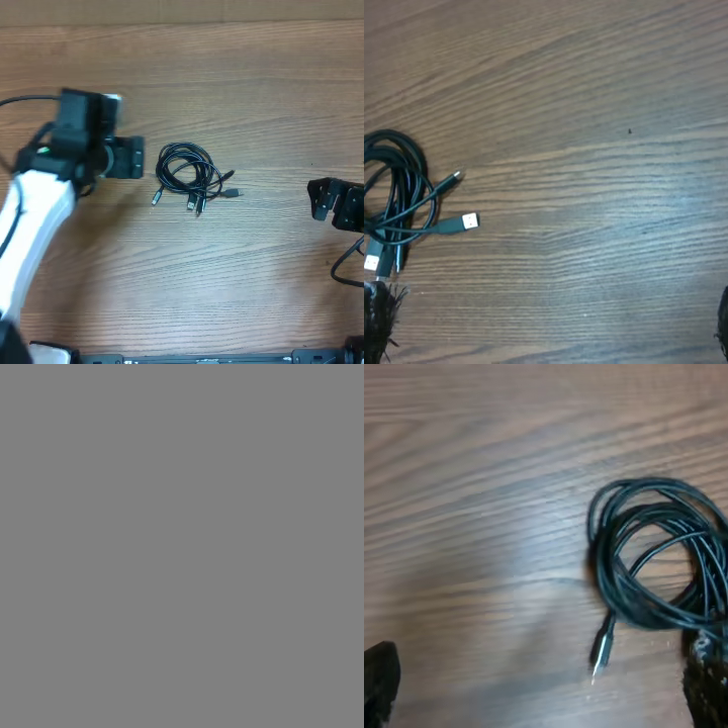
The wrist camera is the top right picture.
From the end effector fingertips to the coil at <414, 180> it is 28.6 cm.
